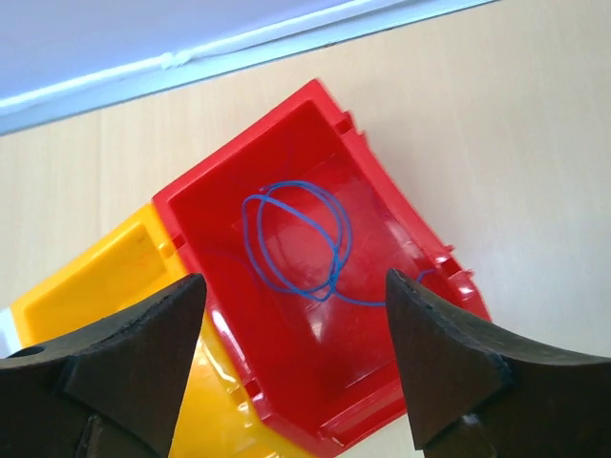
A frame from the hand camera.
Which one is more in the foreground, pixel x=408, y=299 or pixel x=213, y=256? Going with pixel x=408, y=299.
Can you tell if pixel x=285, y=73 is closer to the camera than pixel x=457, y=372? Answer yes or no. no
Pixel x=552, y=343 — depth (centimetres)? Its depth is about 22.1 cm.
